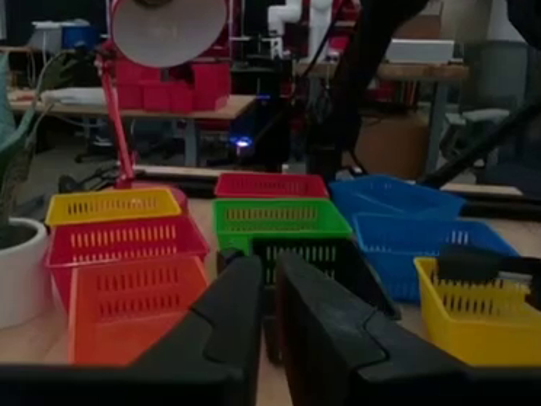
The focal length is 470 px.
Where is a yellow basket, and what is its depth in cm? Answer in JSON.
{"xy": [111, 200], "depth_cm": 66.2}
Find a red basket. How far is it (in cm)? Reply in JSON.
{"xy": [237, 184], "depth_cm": 73.0}
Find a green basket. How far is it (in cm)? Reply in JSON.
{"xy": [247, 219], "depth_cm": 65.9}
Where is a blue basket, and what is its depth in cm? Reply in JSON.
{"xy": [396, 237], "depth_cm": 63.7}
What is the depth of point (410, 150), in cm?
221.6
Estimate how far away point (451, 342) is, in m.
0.347
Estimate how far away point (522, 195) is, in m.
0.892
